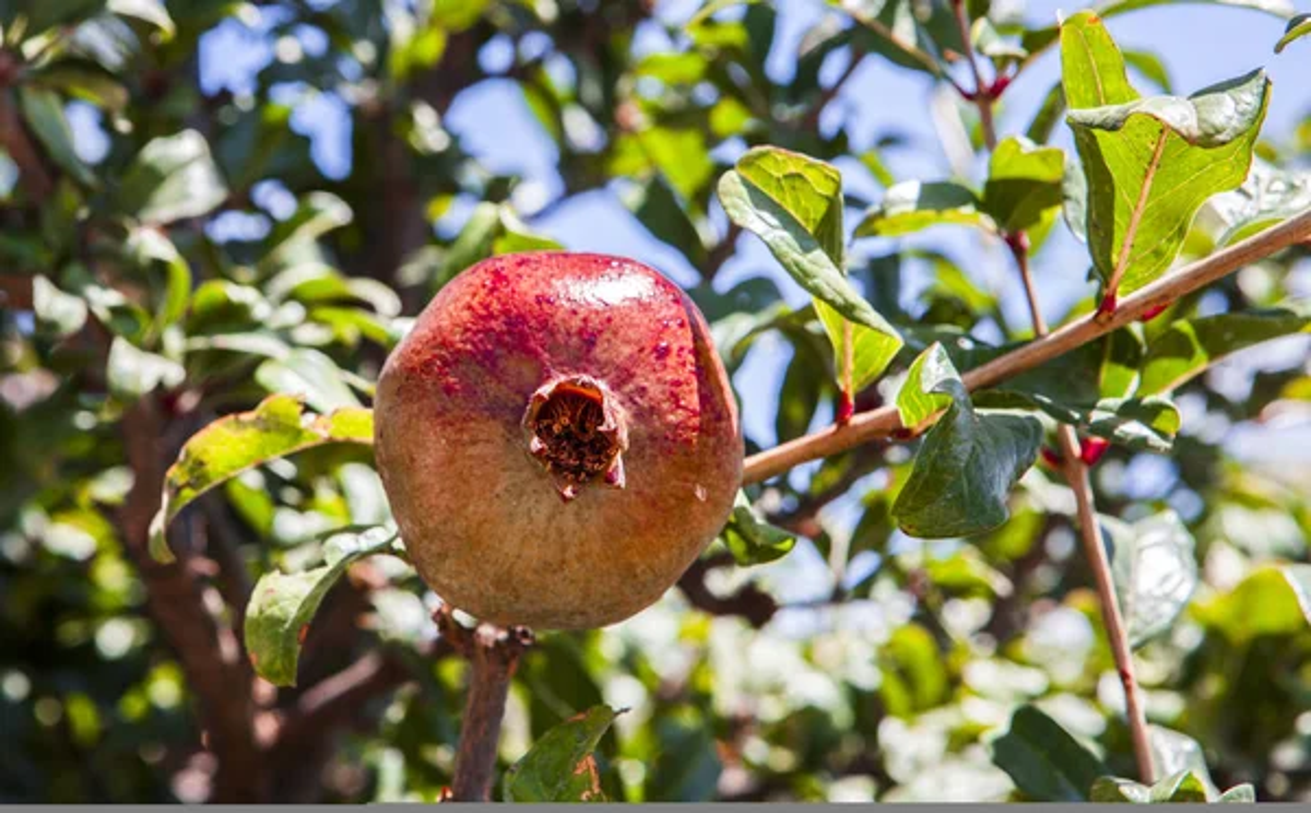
Q1. Give me the direct distance from the twig located at (1095, 543) to the green leaf located at (1150, 154). Reply in plain English.
A1. I'd say 10.5 cm.

Q2. Report the depth value at the fruit stem located at (481, 698). Reply in plain English.
A2. About 50.0 cm.

Q3. Estimate how far from the lens the twig located at (1095, 543) is. Reply in plain English.
A3. About 52.4 cm from the camera.

Q4. Find the depth of the green leaf located at (1150, 154). Reply in plain English.
A4. It's 47.0 cm away.

Q5. Please tell me the depth of the pomegranate calyx located at (577, 433) as seen from the camera. Reply in plain English.
A5. Roughly 42.6 cm.

Q6. please estimate depth for the unripe pomegranate located at (556, 440)
Reply in plain English.
A6. Estimated at 42.7 cm.

Q7. I need the actual distance from the pomegranate calyx located at (577, 433) to the fruit stem located at (481, 698), not the on-screen one. Reply in plain English.
A7. Straight line: 10.1 cm.

Q8. Checking: how far is the point at (591, 431) from my camera right now? Reply in plain English.
A8. Roughly 42.6 cm from the viewpoint.

